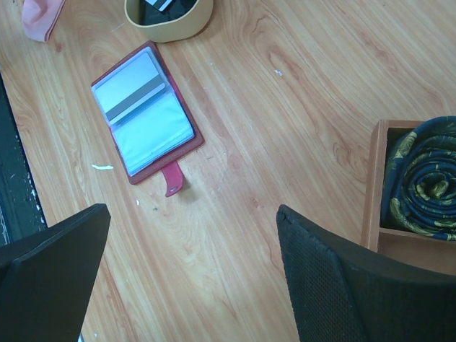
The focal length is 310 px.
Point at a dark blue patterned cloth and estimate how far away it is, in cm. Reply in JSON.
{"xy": [447, 169], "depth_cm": 23.3}
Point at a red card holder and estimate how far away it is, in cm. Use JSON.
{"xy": [167, 165], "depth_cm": 36.4}
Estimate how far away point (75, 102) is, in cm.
43.3
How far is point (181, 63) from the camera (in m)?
0.382
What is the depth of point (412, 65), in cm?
29.3
